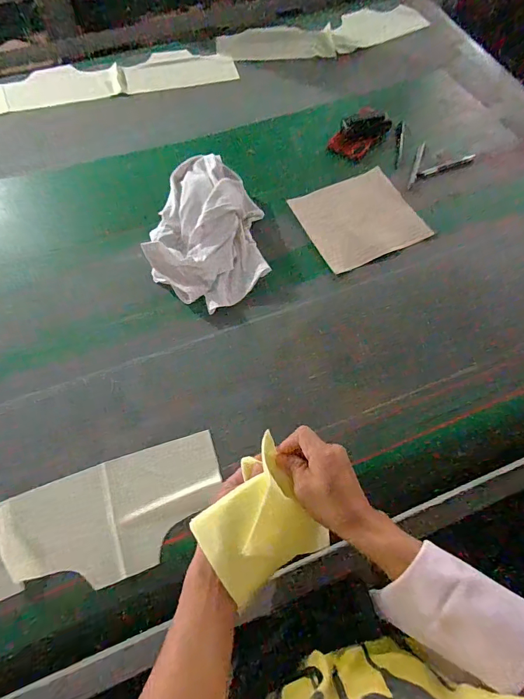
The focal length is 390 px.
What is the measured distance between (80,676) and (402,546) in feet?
1.42

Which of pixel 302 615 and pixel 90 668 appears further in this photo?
pixel 90 668

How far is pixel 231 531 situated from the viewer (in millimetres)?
425

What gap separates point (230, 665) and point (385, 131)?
0.94 metres

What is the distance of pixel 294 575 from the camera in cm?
45.3

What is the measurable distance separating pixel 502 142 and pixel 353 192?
46.2 cm

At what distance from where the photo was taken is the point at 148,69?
941mm

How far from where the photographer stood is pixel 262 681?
397 millimetres

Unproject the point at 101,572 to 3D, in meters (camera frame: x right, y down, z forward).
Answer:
(-0.205, 0.285, 0.505)

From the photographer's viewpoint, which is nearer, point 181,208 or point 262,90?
point 181,208

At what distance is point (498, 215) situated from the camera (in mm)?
1025

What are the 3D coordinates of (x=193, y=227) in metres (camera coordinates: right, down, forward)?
(-0.118, -0.209, 0.677)

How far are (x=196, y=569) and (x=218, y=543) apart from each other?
3.4 centimetres

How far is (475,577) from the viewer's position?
37.0 centimetres

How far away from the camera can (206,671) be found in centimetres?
37.7

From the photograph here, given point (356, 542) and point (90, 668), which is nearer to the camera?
point (356, 542)

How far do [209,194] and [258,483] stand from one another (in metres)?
0.50

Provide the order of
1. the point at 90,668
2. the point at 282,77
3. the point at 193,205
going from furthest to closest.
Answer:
the point at 282,77 → the point at 193,205 → the point at 90,668

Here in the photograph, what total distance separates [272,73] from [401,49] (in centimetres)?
34.4

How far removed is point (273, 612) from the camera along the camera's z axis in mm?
432

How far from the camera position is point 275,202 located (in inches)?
30.81

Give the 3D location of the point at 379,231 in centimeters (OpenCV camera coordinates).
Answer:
(23.6, -23.7, 79.2)

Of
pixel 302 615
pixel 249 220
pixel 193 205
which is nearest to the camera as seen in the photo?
pixel 302 615
